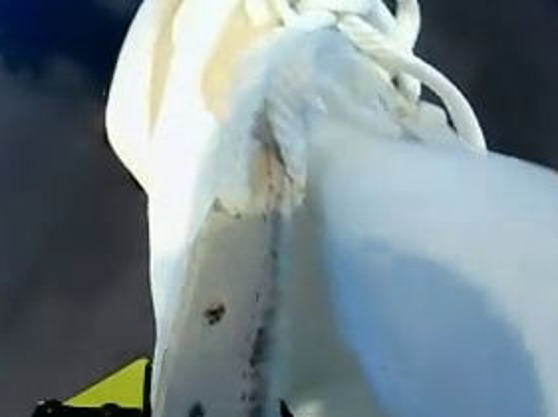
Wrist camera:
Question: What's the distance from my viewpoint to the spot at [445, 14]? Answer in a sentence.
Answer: I'd say 242 millimetres.

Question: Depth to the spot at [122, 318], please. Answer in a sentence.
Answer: It's about 265 millimetres away.

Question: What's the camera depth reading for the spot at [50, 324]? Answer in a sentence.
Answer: It's about 275 millimetres away.

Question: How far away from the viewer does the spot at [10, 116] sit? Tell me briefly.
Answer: About 297 millimetres from the camera.

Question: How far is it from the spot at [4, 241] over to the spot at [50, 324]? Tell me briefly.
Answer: Roughly 82 millimetres.

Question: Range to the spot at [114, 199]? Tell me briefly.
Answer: 273 millimetres, roughly.

